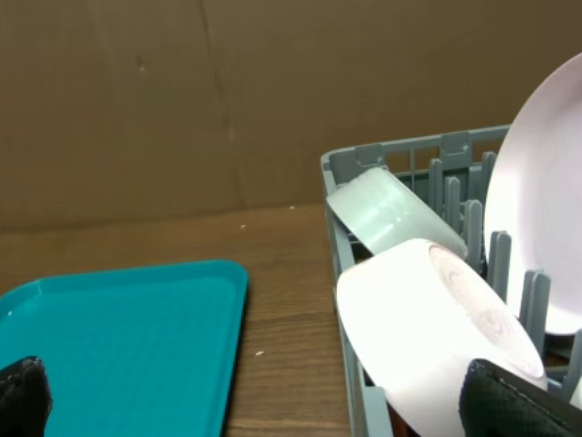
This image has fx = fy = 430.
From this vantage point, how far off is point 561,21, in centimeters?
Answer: 50.6cm
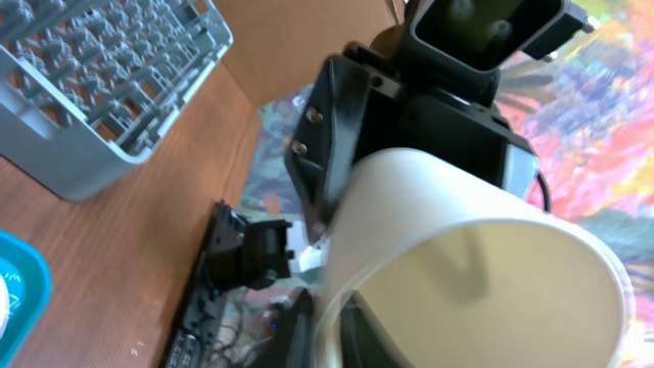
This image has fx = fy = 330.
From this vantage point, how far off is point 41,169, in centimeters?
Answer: 35.1cm
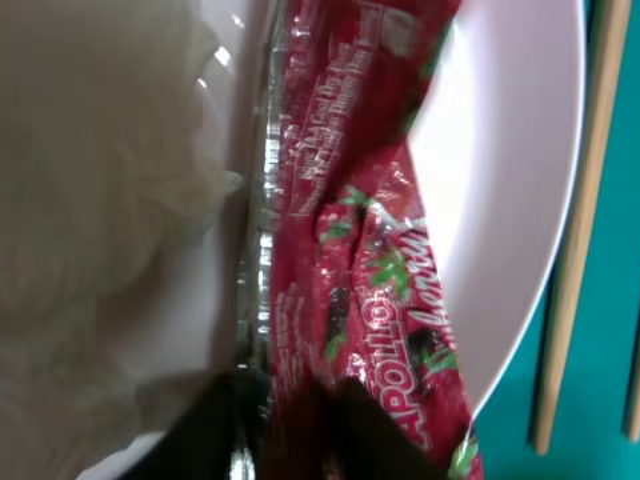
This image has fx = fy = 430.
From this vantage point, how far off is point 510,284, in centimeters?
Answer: 10.5cm
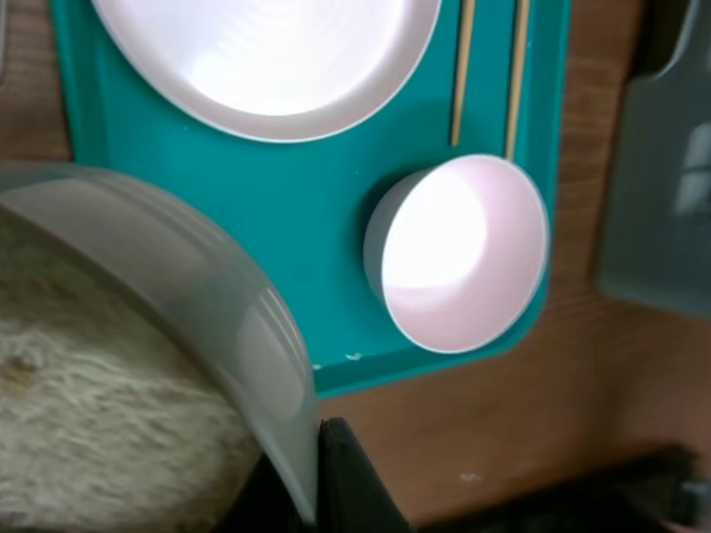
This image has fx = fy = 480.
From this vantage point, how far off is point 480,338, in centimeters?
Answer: 31.3cm
